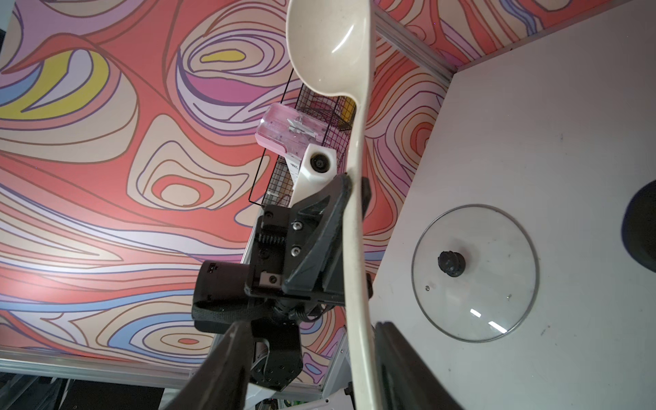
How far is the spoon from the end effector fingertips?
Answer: That's about 20.4 centimeters.
